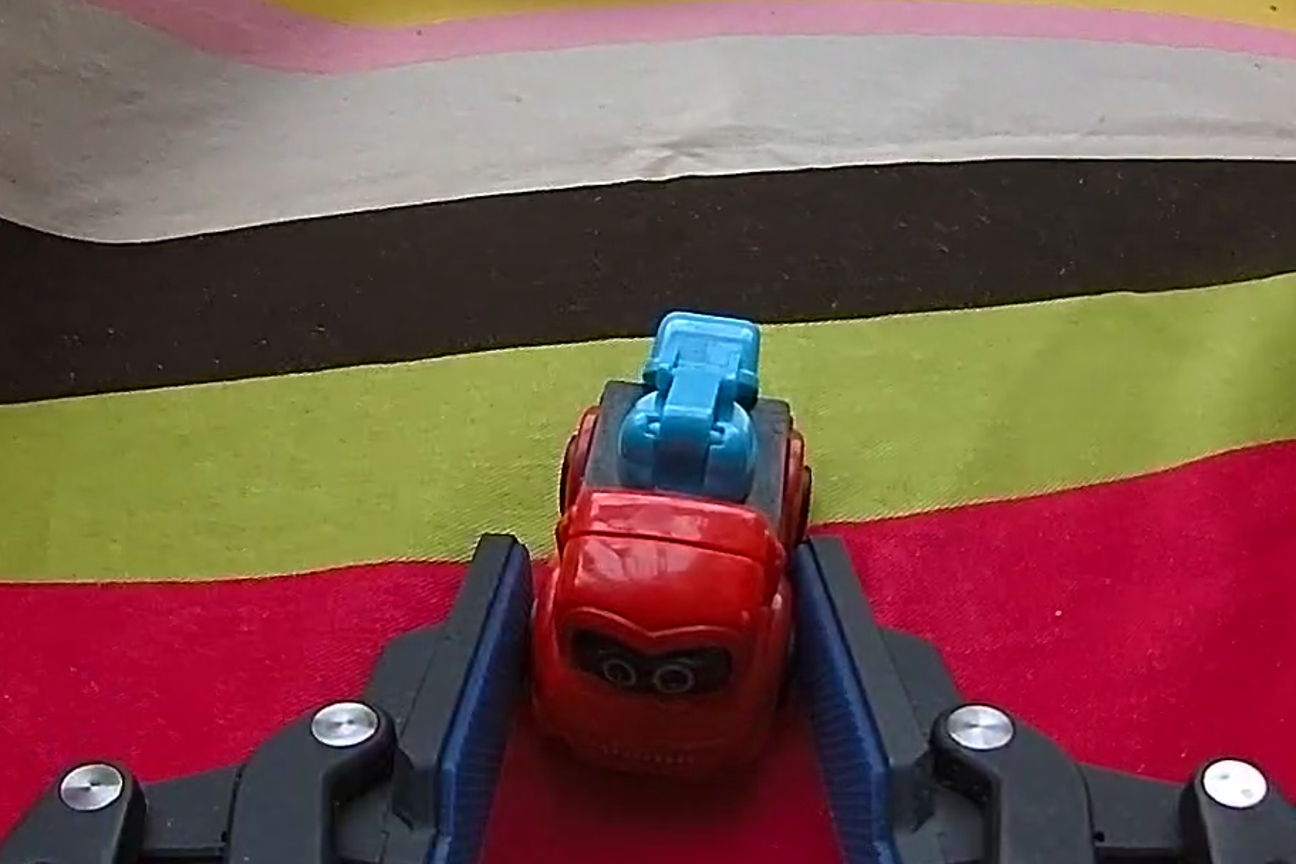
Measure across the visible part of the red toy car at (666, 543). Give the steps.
Real span ~ 2.8 cm
Edge pixels: (556, 531), (790, 558)
Span in pixels = sqrt((790 - 556)**2 + (558 - 531)**2) = 236 px
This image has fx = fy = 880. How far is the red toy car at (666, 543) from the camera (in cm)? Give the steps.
Depth = focal length * real span / span in pixels = 880 * 2.8 / 236 = 10.4 cm
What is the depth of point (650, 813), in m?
0.112
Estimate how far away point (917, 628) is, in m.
0.128
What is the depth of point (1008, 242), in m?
0.179
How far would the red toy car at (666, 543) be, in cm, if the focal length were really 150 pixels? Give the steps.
Depth = focal length * real span / span in pixels = 150 * 2.8 / 236 = 1.8 cm
